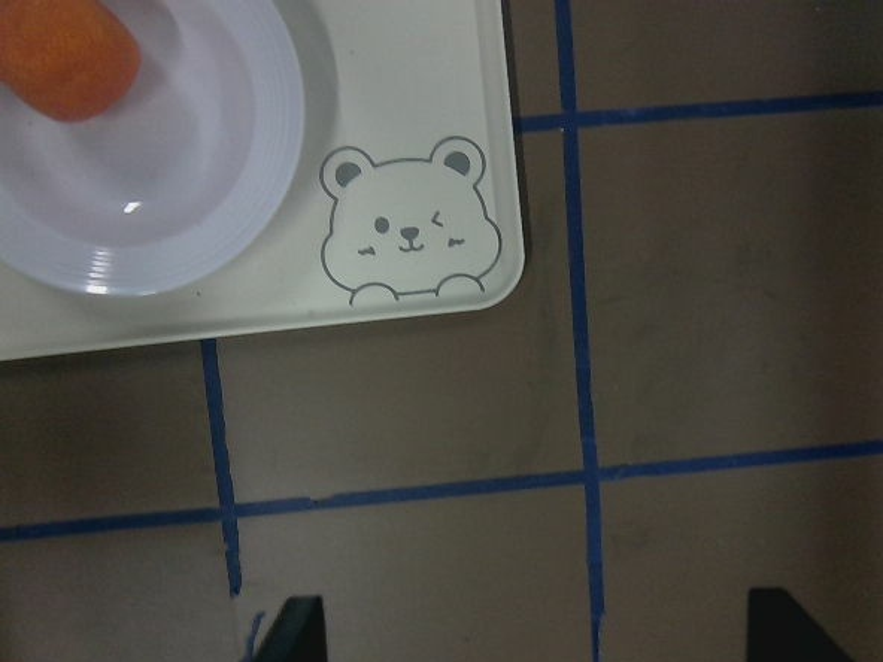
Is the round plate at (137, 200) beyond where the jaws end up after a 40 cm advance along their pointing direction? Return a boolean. false
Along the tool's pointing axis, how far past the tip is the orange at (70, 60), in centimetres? 22.2 cm
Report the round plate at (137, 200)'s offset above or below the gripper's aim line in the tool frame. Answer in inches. up: 5.2 in
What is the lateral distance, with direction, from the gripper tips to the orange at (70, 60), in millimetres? left: 229 mm
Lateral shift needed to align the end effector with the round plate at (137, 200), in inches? left: 9.0 in
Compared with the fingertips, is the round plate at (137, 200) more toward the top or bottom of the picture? top
